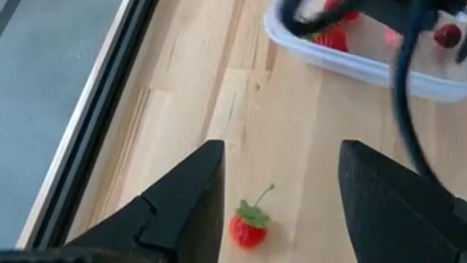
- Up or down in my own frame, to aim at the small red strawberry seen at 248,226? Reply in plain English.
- Move the hand down.
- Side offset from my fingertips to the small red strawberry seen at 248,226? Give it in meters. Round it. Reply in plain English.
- From here, 0.01 m left.
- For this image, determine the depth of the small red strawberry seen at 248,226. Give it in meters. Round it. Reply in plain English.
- It's about 0.31 m away.
